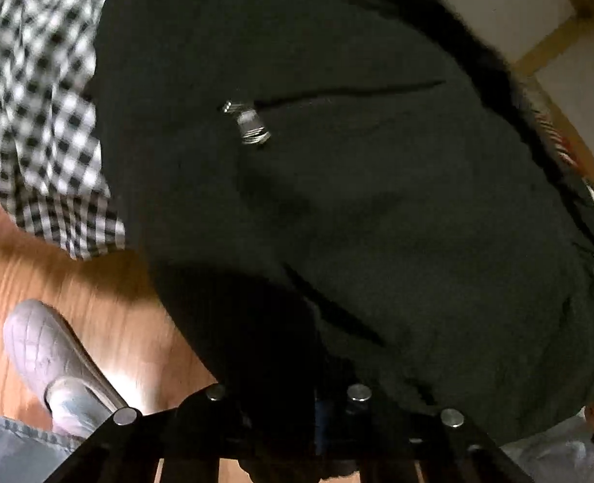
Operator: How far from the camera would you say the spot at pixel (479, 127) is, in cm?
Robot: about 18.7 centimetres
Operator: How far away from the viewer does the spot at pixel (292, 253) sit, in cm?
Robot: about 13.3 centimetres
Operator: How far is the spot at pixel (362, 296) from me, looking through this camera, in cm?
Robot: about 13.6 centimetres
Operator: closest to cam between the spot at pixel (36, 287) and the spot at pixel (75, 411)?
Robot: the spot at pixel (75, 411)
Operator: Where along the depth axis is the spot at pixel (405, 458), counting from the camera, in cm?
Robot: about 5.3 centimetres
